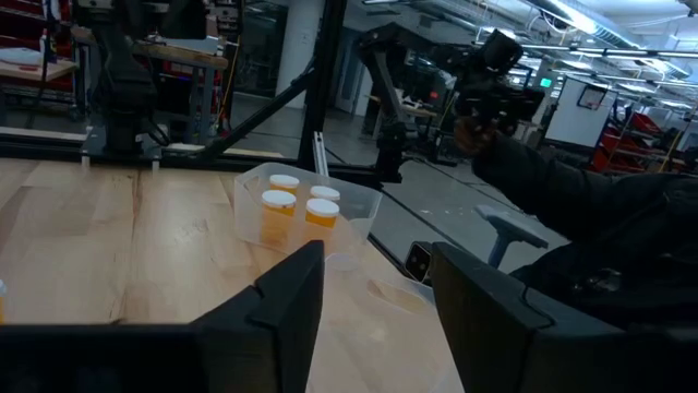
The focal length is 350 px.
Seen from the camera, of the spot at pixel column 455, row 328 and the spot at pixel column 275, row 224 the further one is the spot at pixel column 275, row 224.
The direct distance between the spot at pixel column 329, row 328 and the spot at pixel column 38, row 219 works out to 37.9 cm.
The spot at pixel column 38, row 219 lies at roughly 42.4 cm from the camera.
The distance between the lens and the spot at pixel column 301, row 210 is 53.9 cm.
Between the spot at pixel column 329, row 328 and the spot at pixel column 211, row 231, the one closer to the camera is the spot at pixel column 329, row 328.
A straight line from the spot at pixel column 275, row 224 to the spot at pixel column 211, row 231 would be 9.5 cm long.
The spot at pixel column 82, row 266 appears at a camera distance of 36.2 cm.
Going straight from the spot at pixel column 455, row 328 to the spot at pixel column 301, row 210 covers 46.4 cm.
